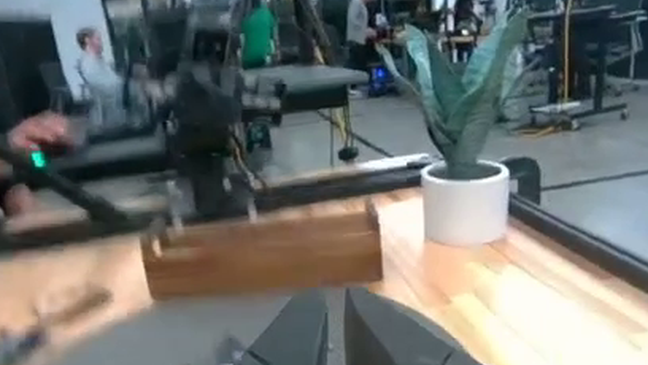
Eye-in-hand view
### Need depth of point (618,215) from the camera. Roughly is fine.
approximately 282 centimeters

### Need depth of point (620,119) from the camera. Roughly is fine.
approximately 483 centimeters

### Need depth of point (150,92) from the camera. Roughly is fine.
approximately 55 centimeters

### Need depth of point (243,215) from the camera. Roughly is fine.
approximately 75 centimeters

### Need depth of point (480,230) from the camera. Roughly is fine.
approximately 58 centimeters

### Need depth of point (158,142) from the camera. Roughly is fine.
approximately 105 centimeters

